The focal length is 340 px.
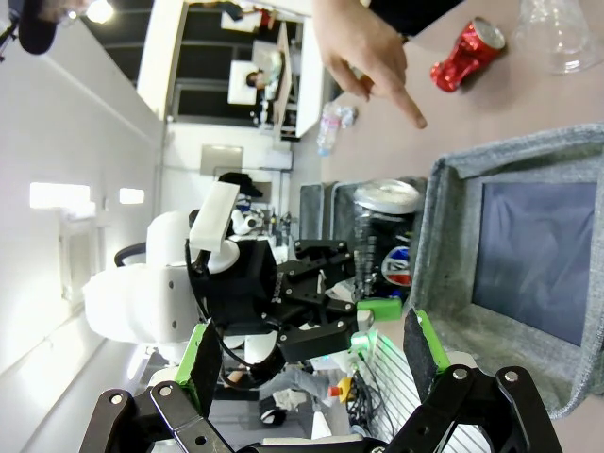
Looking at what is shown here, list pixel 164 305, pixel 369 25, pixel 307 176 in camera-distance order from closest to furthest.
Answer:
pixel 164 305, pixel 369 25, pixel 307 176

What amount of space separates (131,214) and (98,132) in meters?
1.566

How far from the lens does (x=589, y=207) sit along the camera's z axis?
24.0 centimetres

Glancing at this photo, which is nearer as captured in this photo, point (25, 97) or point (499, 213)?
point (499, 213)

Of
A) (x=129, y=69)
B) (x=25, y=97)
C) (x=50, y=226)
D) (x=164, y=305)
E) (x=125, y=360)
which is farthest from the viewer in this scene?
(x=129, y=69)

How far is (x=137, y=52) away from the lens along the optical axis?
209.56 inches

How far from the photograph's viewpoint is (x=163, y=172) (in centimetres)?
594.0

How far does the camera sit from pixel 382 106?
718 millimetres

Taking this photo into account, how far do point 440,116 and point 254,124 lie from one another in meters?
6.036

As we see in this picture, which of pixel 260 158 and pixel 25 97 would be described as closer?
pixel 25 97

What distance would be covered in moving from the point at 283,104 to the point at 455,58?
2.434m

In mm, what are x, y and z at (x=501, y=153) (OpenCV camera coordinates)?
(198, -82, 296)

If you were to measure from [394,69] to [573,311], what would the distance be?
305 millimetres

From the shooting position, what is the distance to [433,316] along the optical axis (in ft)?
1.405

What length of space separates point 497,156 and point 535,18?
0.643 ft

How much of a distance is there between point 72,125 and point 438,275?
3.172m

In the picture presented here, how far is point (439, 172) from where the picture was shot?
416 mm

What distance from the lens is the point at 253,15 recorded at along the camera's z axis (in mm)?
4586

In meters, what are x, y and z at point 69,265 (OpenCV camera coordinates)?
(-2.083, 0.268, 2.603)

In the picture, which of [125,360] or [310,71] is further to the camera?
[125,360]

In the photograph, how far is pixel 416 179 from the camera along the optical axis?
0.536 metres

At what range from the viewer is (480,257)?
0.404 meters

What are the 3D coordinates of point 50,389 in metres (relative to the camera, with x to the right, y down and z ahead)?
(-1.981, 1.211, 2.006)
